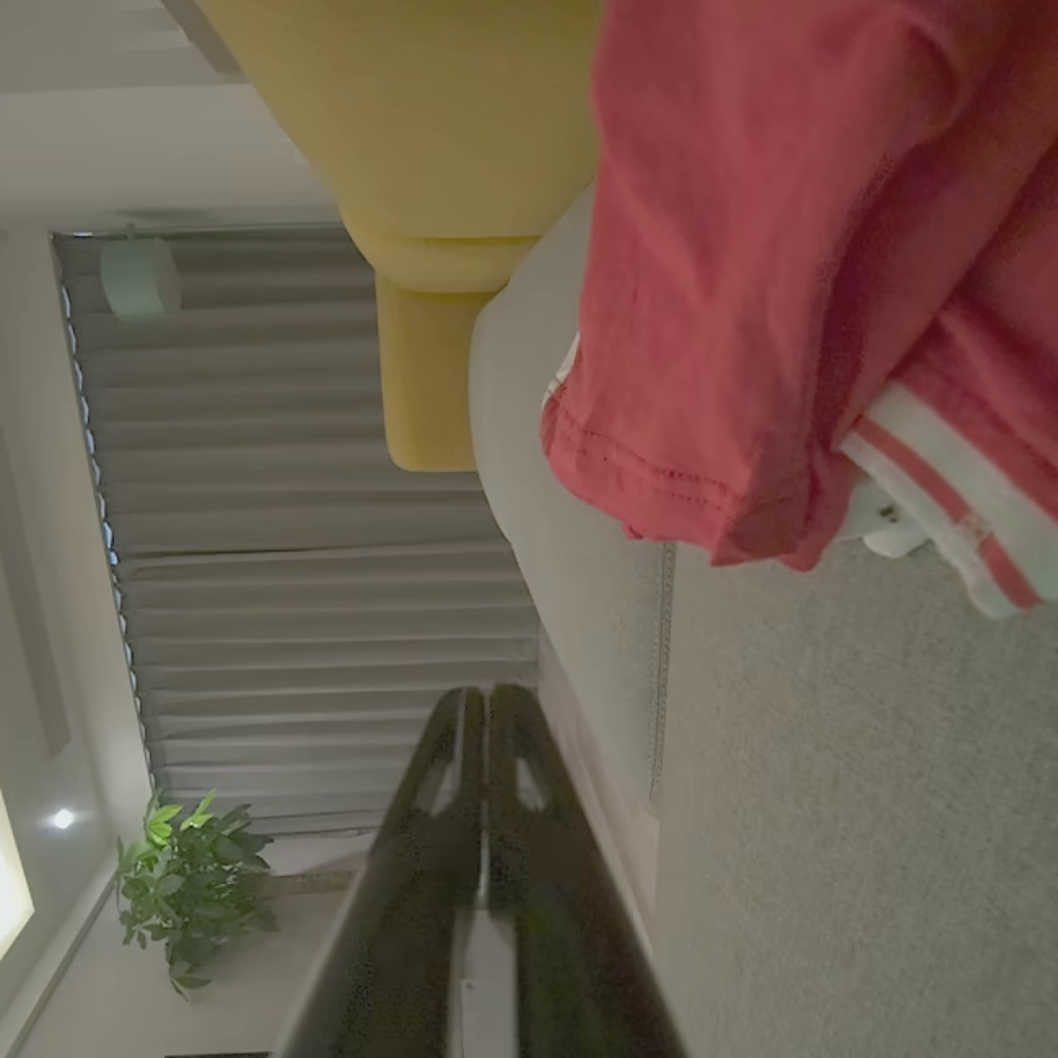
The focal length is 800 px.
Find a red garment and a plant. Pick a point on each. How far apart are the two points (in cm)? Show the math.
Red garment: pixel (936, 267), depth ≈ 13.0 cm
Plant: pixel (191, 873), depth ≈ 350.9 cm
Difference across the image ≈ 169.6 cm
Depth difference = 350.9 - 13.0 = 337.9 cm
Straight-line distance = sqrt(difference across the image^2 + depth difference^2) = sqrt(169.6^2 + 337.9^2) = 378.1 cm
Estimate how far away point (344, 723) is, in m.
4.15
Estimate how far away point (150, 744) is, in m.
4.12
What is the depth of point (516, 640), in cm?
401.1
